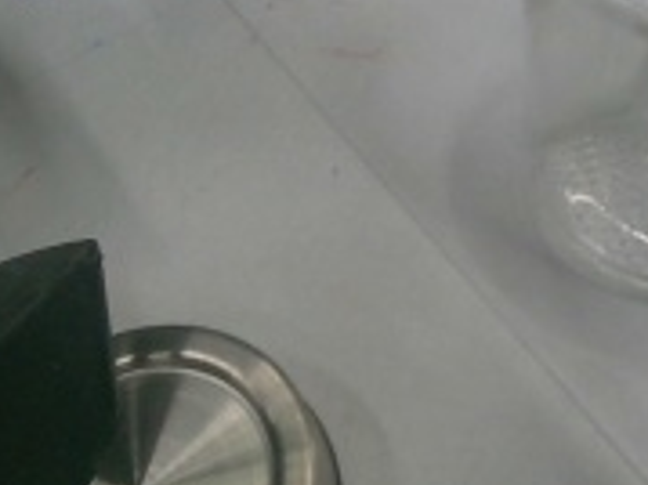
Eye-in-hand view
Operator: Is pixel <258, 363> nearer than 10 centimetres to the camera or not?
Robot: No.
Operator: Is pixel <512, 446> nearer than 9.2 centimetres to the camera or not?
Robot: No.
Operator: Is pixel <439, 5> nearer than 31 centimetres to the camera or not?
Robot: Yes.
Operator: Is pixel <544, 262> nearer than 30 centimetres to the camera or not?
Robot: Yes.
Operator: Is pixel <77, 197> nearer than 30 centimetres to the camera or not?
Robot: Yes.
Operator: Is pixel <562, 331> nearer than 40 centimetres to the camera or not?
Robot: Yes.
